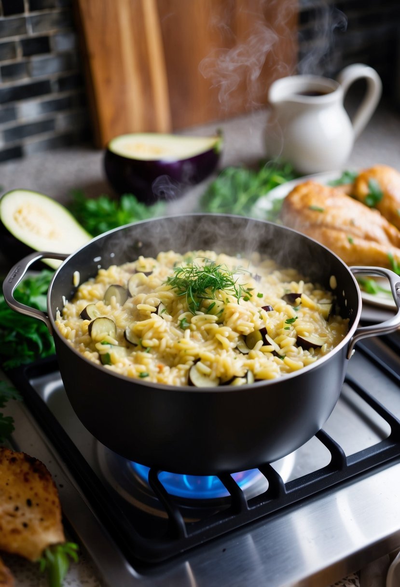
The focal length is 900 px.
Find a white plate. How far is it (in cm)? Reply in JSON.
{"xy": [323, 179], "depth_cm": 95.1}
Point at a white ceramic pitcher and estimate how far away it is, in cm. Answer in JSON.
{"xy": [318, 118], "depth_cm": 96.6}
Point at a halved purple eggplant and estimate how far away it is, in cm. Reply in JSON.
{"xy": [159, 163], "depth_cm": 93.7}
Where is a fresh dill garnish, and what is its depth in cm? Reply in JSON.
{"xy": [205, 283], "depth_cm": 69.3}
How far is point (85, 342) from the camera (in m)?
0.68
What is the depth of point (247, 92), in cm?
113.0
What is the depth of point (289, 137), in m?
0.98
